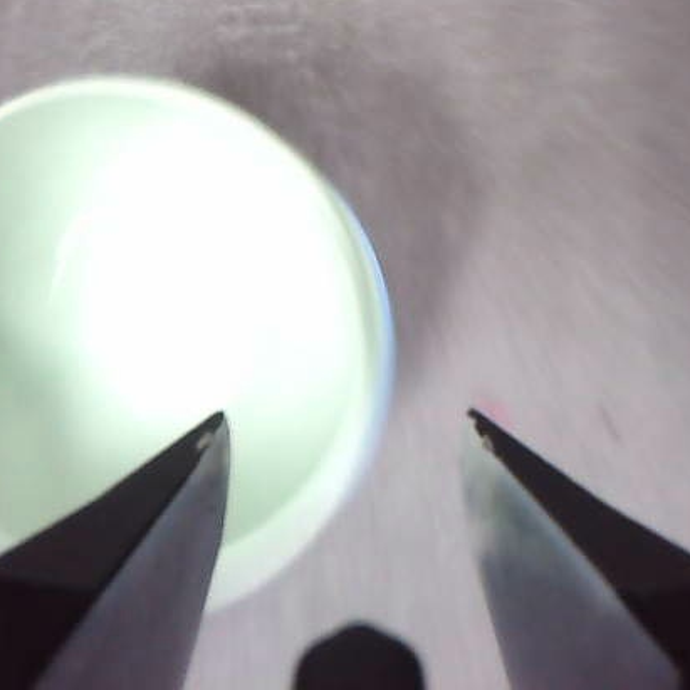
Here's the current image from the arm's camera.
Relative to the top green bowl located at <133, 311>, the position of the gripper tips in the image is lower.
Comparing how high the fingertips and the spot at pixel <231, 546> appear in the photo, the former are higher.
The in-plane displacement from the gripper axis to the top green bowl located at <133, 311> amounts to 7.5 cm to the left and 3.2 cm down.
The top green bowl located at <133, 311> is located 15.3 cm from the end effector's fingertips.
